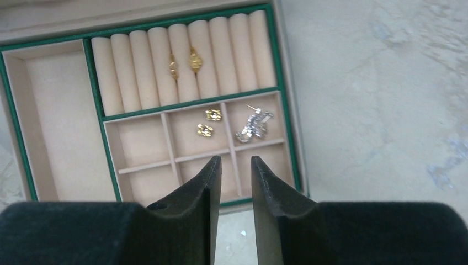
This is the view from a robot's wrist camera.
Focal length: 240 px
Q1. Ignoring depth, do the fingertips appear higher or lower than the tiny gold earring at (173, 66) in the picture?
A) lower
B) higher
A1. A)

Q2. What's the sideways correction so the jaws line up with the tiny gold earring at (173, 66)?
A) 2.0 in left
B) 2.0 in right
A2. A)

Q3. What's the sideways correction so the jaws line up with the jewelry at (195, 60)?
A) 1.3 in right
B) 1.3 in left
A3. B)

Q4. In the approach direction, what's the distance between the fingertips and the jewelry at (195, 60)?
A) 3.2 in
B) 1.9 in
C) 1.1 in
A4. A)

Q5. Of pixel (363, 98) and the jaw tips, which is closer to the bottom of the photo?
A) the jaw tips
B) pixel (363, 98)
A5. A)

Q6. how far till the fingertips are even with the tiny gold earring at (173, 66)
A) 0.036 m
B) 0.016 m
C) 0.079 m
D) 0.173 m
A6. C)

